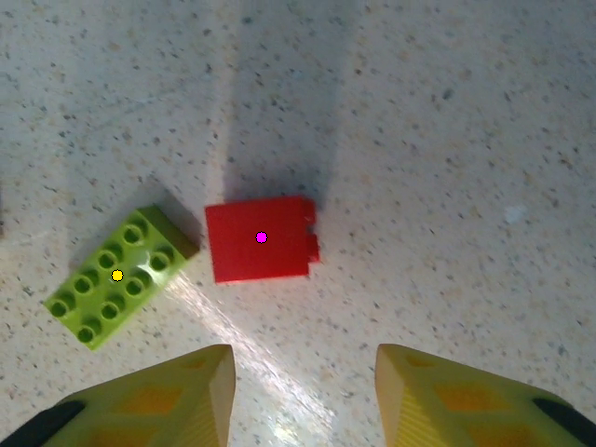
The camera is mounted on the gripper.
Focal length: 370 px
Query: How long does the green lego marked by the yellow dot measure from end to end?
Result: close to 6.6 cm
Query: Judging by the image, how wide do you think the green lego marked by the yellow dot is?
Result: Maybe 3.1 cm.
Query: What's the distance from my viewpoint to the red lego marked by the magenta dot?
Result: 14.2 cm.
